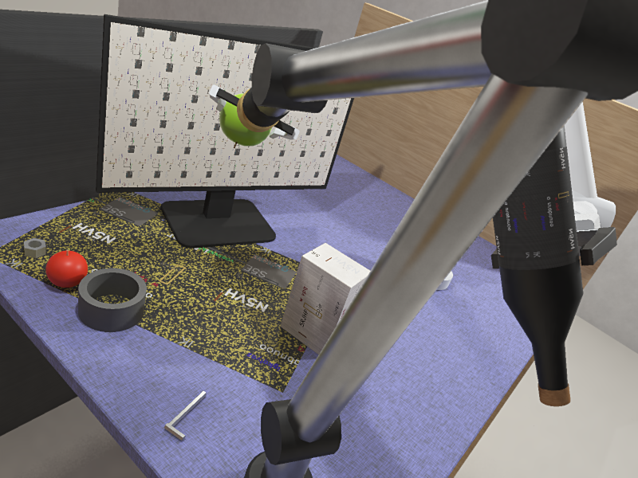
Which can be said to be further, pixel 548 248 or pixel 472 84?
pixel 548 248

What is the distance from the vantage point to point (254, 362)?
812 millimetres

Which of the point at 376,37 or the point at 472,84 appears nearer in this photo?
the point at 472,84

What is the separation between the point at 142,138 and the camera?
92.0cm

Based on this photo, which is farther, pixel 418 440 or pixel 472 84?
pixel 418 440

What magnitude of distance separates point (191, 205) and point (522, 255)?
80.5cm

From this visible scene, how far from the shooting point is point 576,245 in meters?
0.494

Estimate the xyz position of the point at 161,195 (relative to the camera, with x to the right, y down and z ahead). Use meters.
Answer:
(-0.356, -0.098, 1.154)

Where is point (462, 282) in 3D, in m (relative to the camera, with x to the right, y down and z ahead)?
(0.334, 0.101, 1.190)

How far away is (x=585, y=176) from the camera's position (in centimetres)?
75.8

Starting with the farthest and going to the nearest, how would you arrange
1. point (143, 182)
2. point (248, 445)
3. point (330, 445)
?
point (143, 182)
point (248, 445)
point (330, 445)

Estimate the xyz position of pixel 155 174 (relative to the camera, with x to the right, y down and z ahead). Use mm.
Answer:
(-311, -124, 974)

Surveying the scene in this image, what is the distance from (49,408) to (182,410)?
1.066 m

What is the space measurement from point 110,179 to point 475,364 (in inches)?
29.85

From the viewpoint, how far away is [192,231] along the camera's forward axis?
105.1 centimetres

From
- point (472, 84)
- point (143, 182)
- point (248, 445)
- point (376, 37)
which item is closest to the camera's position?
point (472, 84)

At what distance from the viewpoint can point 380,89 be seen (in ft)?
1.322

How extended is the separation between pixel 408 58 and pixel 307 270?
1.669 ft

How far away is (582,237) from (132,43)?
2.355 ft

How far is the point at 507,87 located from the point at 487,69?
0.094 feet

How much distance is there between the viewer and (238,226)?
3.651 feet

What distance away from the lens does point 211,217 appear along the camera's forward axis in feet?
3.644

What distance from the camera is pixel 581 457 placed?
1950 millimetres
